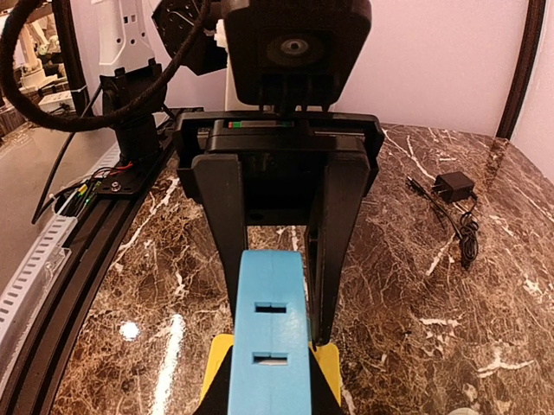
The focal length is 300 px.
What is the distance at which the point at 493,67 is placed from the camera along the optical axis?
1.555ft

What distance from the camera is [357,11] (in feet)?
0.210

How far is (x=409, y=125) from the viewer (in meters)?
0.533

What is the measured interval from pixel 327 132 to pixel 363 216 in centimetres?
21.2

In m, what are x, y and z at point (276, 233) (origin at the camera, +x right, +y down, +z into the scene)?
(0.008, 0.026, 0.309)

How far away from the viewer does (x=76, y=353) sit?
0.641 feet

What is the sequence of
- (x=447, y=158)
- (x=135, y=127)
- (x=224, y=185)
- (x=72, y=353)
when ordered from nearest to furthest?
1. (x=224, y=185)
2. (x=72, y=353)
3. (x=135, y=127)
4. (x=447, y=158)

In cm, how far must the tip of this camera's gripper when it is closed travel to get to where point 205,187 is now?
6.9

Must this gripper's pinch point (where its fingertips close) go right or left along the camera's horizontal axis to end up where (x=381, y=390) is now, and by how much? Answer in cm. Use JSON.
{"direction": "right", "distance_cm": 8.2}

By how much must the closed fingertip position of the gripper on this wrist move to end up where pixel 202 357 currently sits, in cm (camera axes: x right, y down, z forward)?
(-5.1, 6.2, 11.1)

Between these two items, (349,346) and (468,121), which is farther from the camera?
(468,121)

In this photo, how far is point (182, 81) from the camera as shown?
56.9 cm

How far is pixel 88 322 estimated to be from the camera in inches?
8.62

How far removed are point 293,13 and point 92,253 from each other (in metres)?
0.310

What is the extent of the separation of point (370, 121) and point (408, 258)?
0.194 meters

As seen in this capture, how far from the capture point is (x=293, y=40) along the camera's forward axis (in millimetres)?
78

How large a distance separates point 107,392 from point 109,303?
0.283 feet

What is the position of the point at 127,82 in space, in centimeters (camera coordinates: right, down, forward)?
(-17.3, -15.5, 31.5)

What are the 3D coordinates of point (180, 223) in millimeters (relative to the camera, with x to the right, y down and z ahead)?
(-98, 17, 321)

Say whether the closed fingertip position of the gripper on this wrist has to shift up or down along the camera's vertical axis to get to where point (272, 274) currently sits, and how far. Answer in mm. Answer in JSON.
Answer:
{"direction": "up", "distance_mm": 35}

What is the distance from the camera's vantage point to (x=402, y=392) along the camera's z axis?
175mm

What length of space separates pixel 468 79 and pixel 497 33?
0.133 m

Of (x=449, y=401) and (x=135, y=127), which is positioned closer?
(x=449, y=401)

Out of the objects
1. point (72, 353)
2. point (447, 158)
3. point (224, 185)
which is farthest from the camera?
point (447, 158)

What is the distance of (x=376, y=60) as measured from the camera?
1.656 ft

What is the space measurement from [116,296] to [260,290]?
23.2 centimetres

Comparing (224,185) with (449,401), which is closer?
(224,185)
